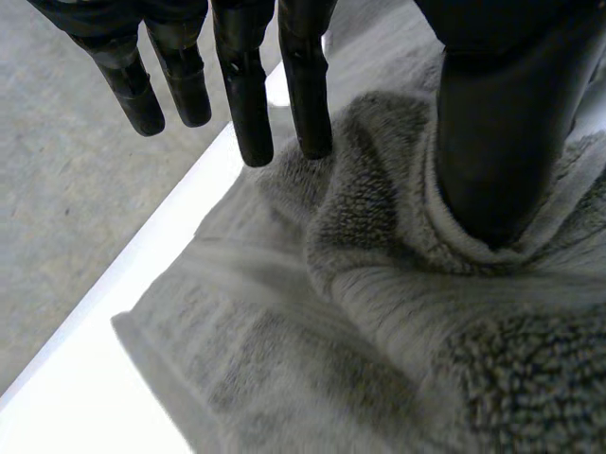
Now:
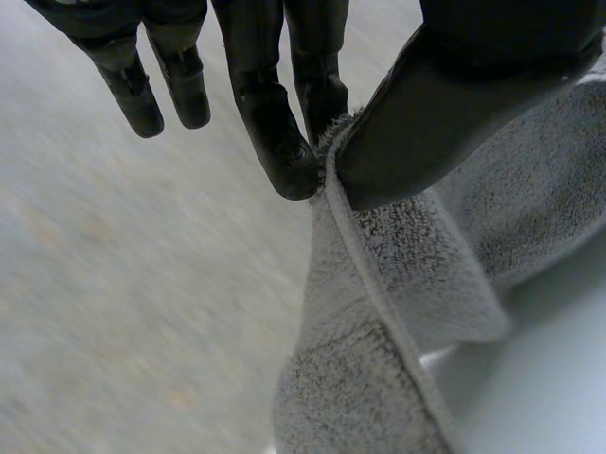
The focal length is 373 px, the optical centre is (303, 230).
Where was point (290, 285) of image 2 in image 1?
[85, 125]
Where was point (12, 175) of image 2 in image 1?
out of view
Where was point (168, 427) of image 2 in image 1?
out of view
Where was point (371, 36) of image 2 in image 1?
out of view
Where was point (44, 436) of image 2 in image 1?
out of view
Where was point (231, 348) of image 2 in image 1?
[31, 194]
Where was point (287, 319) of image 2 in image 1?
[90, 160]
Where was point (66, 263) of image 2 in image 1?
out of view
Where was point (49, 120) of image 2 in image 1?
out of view
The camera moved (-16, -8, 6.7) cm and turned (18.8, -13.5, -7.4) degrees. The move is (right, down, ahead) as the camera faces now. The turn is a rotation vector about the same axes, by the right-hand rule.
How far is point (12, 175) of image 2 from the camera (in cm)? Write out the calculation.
Match in image 1: out of view, so can't triangulate
Depth ≈ 48.7 cm
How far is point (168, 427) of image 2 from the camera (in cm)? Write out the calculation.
Match in image 1: out of view, so can't triangulate
Depth ≈ 50.6 cm
